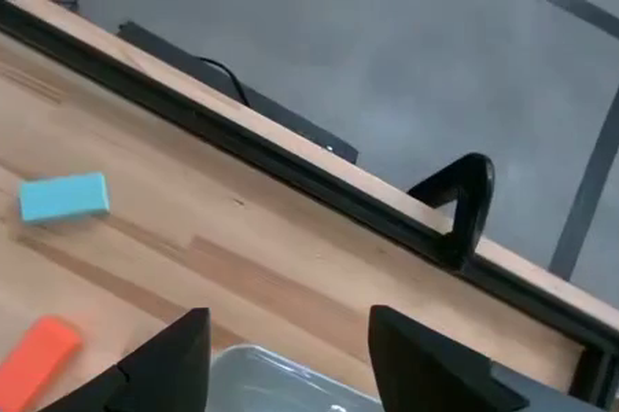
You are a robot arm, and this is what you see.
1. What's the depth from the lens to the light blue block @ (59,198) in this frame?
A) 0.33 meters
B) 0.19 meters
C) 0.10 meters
A
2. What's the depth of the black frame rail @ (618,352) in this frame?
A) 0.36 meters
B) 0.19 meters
A
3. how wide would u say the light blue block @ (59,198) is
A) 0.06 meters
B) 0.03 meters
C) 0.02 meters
B
